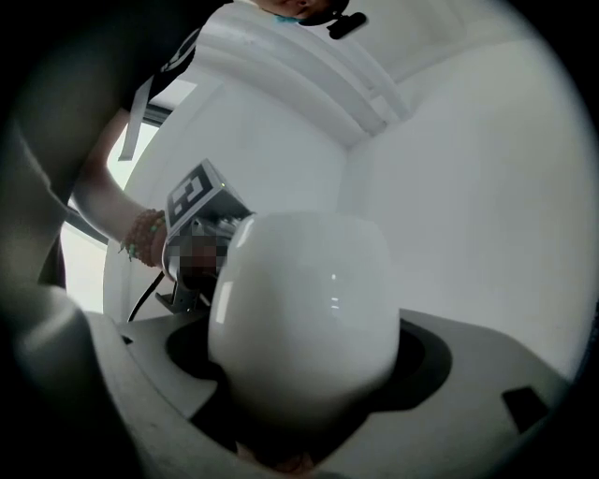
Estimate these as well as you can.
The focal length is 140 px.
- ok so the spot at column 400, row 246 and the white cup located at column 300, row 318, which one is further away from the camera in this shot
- Out of the spot at column 400, row 246 and the white cup located at column 300, row 318, the one further from the camera is the spot at column 400, row 246.
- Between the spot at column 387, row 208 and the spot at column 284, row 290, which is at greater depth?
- Of the pair the spot at column 387, row 208 and the spot at column 284, row 290, the one farther out is the spot at column 387, row 208.
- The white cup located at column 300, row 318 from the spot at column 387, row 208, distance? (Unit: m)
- distance from the white cup located at column 300, row 318 to the spot at column 387, row 208 is roughly 0.658 metres
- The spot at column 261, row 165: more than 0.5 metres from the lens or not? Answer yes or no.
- yes
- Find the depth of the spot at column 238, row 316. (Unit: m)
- In camera coordinates, the spot at column 238, row 316 has a depth of 0.067 metres.
